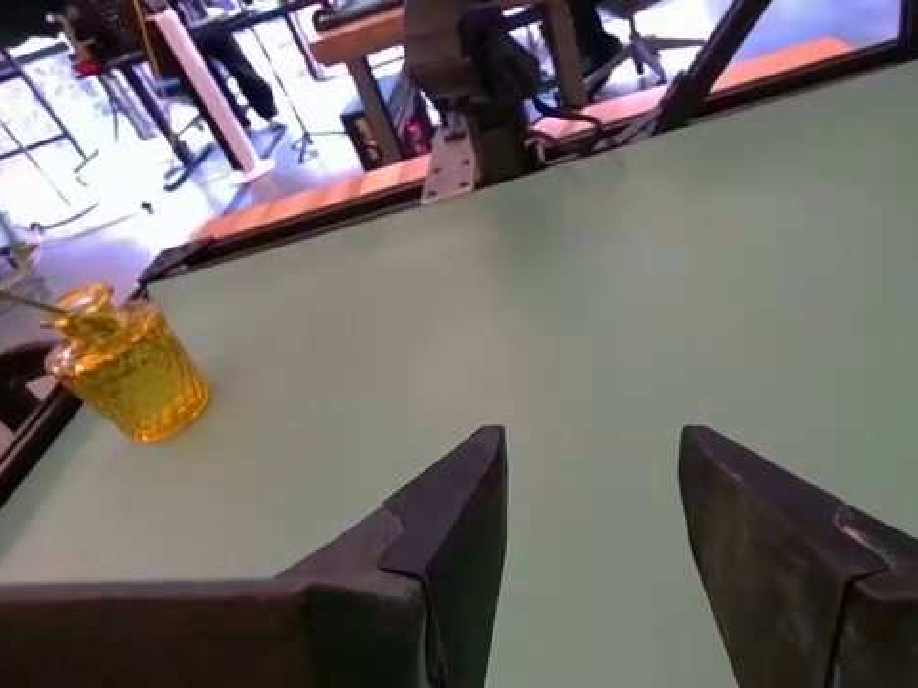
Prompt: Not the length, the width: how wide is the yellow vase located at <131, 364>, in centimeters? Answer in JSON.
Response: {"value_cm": 6.9}

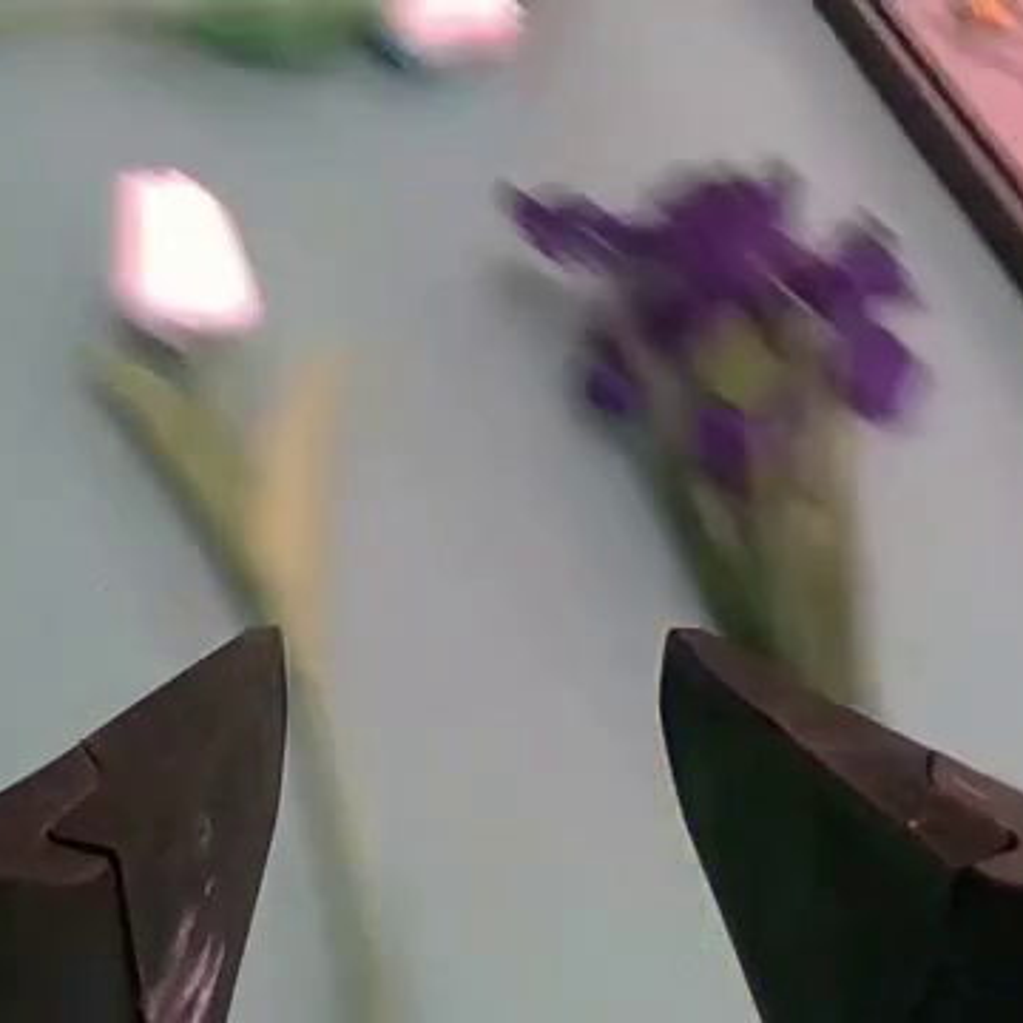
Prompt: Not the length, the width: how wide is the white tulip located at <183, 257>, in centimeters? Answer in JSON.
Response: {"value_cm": 3.5}

